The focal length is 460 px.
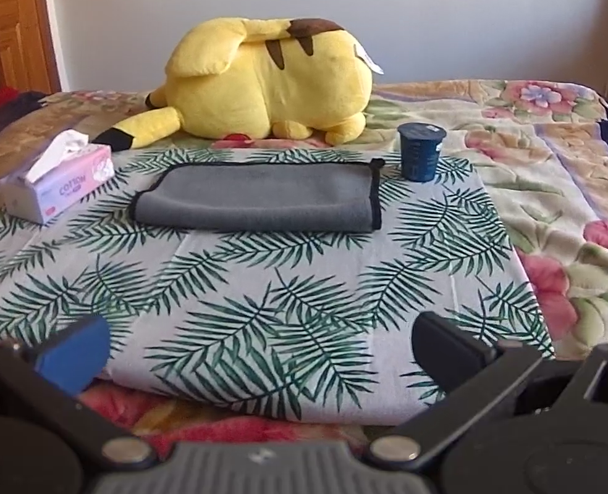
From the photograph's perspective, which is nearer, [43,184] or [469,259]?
[469,259]

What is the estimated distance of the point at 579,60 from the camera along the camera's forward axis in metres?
1.500

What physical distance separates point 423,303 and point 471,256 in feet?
0.317

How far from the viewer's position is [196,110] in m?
0.762

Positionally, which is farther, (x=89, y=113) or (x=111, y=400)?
(x=89, y=113)

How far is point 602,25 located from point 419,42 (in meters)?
0.810

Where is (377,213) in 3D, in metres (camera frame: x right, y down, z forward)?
(0.081, -0.036, 0.498)

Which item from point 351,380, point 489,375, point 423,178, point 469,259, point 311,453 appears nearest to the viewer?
point 311,453

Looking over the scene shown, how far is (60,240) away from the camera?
1.589ft

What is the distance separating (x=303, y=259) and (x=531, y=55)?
5.248 feet

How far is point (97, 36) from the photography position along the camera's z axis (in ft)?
5.679

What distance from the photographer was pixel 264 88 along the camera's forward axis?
0.766 m

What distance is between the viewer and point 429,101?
94.7cm

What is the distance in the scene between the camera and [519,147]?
0.747 m

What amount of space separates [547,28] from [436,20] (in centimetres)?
46.4

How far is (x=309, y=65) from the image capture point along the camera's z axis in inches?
29.11

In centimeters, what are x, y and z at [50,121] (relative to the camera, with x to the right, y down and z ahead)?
(-55.2, -26.8, 86.4)

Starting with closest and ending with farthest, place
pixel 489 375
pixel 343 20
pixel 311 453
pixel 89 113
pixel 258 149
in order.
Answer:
pixel 311 453
pixel 489 375
pixel 258 149
pixel 89 113
pixel 343 20

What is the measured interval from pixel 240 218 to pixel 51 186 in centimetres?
25.6

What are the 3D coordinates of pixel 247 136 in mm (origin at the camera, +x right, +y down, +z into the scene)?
(-99, -196, 789)

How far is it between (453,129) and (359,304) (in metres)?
0.536

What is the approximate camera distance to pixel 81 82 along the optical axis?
1.867 m

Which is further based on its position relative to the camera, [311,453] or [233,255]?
[233,255]
